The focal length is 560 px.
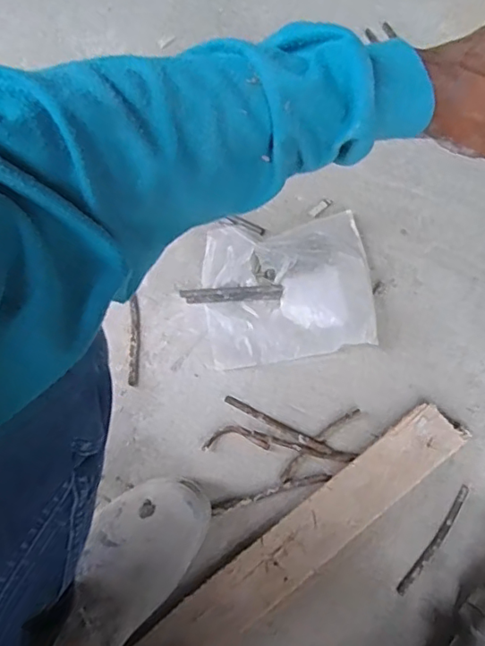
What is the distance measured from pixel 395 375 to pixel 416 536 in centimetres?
17.3

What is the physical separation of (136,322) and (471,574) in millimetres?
455

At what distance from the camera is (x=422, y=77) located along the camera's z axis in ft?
0.94

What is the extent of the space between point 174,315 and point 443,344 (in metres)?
0.32

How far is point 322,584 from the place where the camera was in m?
0.56

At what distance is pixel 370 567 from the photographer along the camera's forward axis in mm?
567

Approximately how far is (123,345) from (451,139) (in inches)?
17.30

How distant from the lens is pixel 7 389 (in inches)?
8.12

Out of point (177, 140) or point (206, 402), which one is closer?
point (177, 140)

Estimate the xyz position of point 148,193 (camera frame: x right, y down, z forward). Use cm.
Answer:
(-4.3, -5.9, 25.7)

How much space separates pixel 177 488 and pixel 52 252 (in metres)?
0.38

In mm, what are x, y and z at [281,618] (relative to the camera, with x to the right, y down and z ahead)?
(39, 293, 553)

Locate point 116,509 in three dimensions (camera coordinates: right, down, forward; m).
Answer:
(-0.124, 0.185, 0.565)

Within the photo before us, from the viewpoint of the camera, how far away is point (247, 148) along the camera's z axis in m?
0.27

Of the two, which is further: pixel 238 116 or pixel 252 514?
pixel 252 514

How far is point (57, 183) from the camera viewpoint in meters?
0.23

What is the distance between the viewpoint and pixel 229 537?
579 millimetres

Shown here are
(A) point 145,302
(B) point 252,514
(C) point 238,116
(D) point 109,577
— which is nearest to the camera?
(C) point 238,116

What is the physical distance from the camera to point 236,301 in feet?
2.17

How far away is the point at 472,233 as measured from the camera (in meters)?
0.68

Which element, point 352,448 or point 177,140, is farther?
point 352,448

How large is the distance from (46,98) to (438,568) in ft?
1.84

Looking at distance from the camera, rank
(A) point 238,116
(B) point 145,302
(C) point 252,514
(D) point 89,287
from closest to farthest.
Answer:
(D) point 89,287
(A) point 238,116
(C) point 252,514
(B) point 145,302
